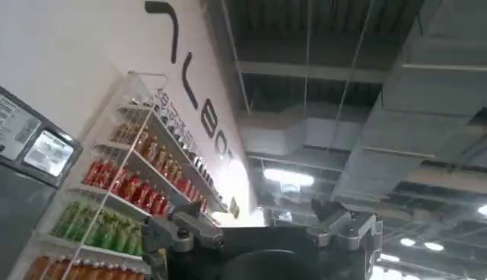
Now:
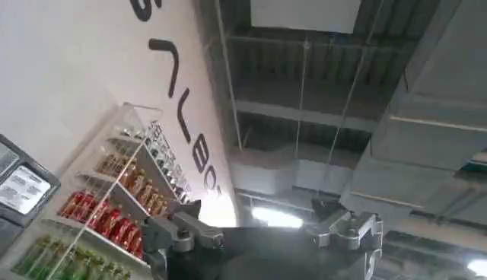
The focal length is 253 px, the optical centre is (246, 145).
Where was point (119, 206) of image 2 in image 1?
[137, 172]
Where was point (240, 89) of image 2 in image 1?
[244, 49]
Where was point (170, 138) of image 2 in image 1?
[178, 105]
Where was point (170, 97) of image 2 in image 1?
[173, 62]
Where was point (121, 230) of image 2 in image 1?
[142, 195]
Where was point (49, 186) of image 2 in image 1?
[73, 150]
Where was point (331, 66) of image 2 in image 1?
[338, 15]
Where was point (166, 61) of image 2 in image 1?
[164, 24]
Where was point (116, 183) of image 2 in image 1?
[132, 151]
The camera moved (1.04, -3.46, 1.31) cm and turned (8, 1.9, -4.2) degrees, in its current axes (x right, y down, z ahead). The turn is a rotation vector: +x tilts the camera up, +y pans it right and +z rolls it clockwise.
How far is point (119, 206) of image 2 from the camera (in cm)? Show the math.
In image 1: (137, 172)
Lens distortion: small
With the camera's turn undone = (137, 172) rotated by (-8, -1.9, 4.2) degrees = (121, 200)
Shift in y = 200 − 206 = -6 px, too small to triangulate
Depth by eye ≈ 177.7 cm
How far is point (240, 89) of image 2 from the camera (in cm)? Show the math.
In image 1: (244, 49)
Lens distortion: small
With the camera's turn undone = (244, 49) rotated by (-8, -1.9, 4.2) degrees = (241, 87)
Shift in y = 87 − 89 = -2 px, too small to triangulate
Depth by eye ≈ 425.6 cm
